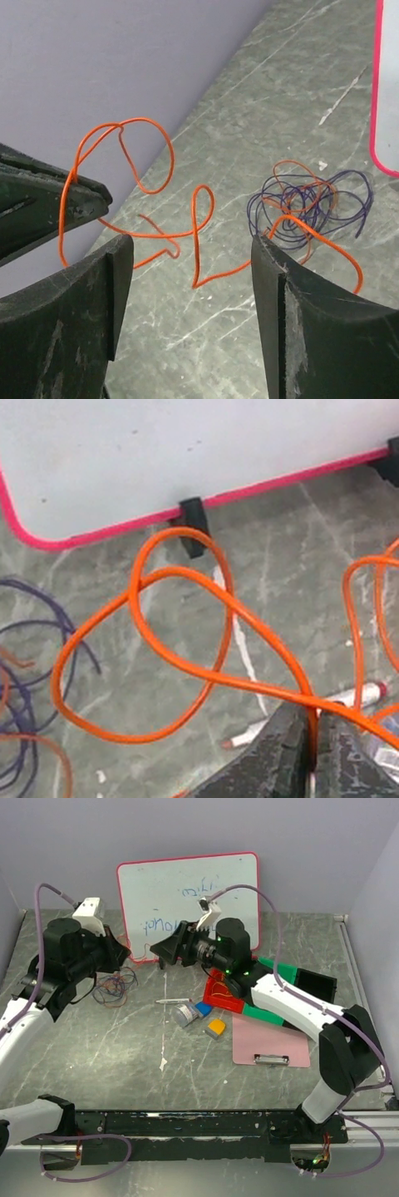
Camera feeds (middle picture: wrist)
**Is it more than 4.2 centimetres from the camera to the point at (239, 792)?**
Yes

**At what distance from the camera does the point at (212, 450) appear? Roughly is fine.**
Around 42 centimetres

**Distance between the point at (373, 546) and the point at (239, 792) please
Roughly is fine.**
Around 41 centimetres

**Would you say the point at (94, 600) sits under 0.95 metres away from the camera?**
Yes

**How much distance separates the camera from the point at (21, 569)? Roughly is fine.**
Around 44 centimetres

